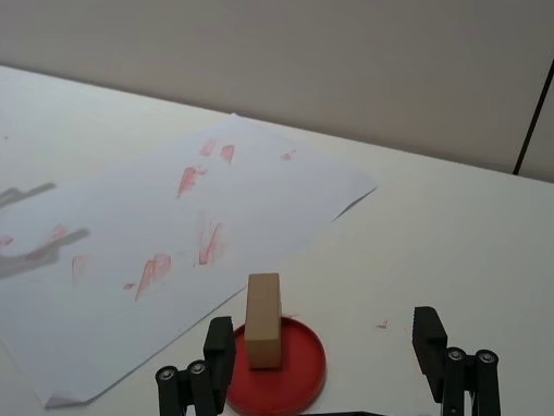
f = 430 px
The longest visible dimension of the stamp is 5.4 cm.
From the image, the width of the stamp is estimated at 1.9 cm.
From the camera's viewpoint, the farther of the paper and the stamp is the paper.
